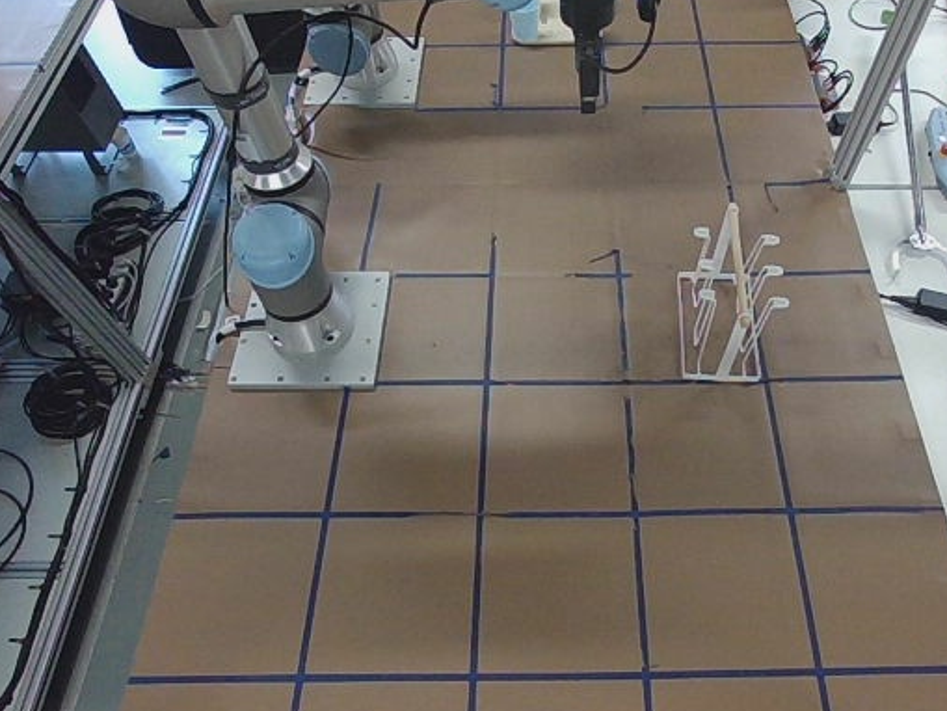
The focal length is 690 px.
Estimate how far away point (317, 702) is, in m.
0.930
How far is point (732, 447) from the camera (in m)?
1.117
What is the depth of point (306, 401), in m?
1.167
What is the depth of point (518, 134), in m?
1.499
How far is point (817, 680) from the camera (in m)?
0.939
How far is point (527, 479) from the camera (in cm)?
109.2
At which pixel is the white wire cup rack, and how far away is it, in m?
(720, 321), 1.234 m
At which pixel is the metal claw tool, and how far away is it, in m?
(920, 241), 1.409 m
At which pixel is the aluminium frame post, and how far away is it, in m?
(908, 21), 1.107 m
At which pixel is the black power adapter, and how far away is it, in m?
(934, 302), 1.334 m
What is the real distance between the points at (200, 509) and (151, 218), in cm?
164.1
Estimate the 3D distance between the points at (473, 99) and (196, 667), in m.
1.270
